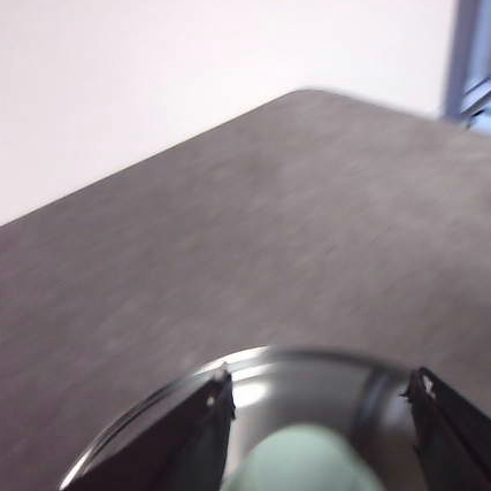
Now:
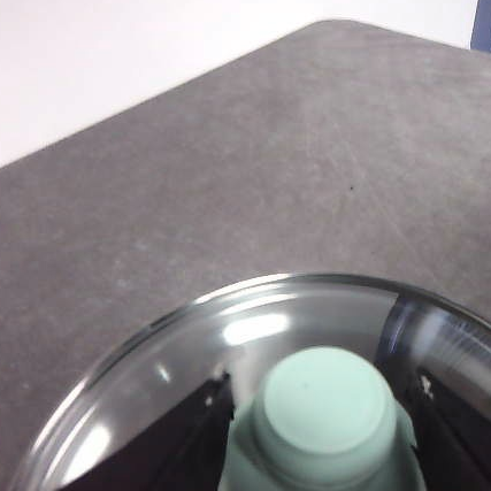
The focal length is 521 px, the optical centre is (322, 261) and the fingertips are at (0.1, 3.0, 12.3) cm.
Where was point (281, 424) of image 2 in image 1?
out of view
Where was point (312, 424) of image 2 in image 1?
out of view
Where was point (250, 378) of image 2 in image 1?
[237, 443]
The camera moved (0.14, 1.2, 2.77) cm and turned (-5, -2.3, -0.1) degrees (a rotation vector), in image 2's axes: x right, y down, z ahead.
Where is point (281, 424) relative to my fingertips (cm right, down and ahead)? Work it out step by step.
Same point in image 1: out of view, so can't triangulate
Depth ≈ 10.7 cm
Right of the camera = (x - centre x) × depth / focal length = (281 - 322) × 10.7 / 521 = -0.8 cm
Down from the camera = (y - centre y) × depth / focal length = (424 - 261) × 10.7 / 521 = 3.3 cm
From the fingertips = (right, down, depth) - fingertips = (-0.8, 3.3, 10.7) - (0.1, 3.0, 12.3) = (-0.9, 0.3, -1.6) cm
Would closing now pinch that exact spot? yes
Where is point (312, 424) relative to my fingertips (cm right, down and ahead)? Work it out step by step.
Same point in image 1: out of view, so can't triangulate
Depth ≈ 10.7 cm
Right of the camera = (x - centre x) × depth / focal length = (312 - 322) × 10.7 / 521 = -0.2 cm
Down from the camera = (y - centre y) × depth / focal length = (424 - 261) × 10.7 / 521 = 3.3 cm
From the fingertips = (right, down, depth) - fingertips = (-0.2, 3.3, 10.7) - (0.1, 3.0, 12.3) = (-0.3, 0.3, -1.6) cm
Would closing now pinch that exact spot? yes
